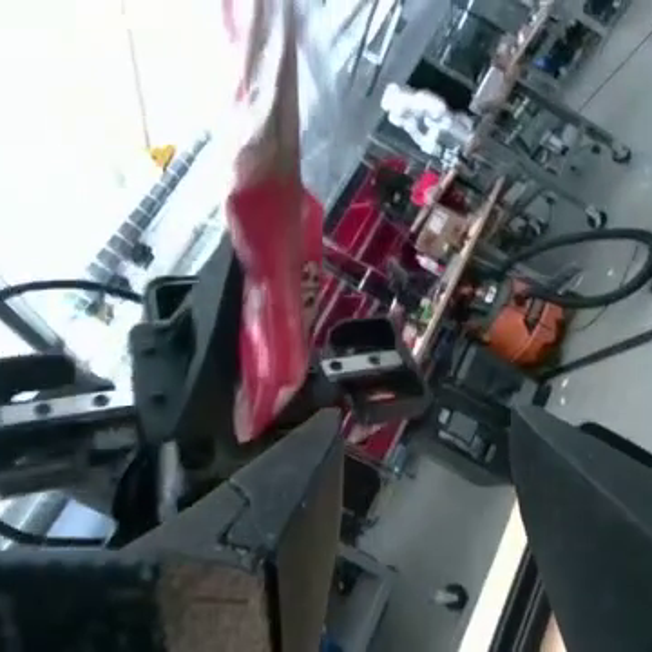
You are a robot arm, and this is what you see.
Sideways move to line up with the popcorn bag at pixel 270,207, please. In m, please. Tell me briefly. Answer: Probably 0.038m left.
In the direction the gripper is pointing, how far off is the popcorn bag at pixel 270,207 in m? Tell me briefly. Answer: Around 0.068m forward.
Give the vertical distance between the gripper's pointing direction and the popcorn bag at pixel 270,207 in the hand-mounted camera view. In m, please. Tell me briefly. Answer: Roughly 0.031m up.
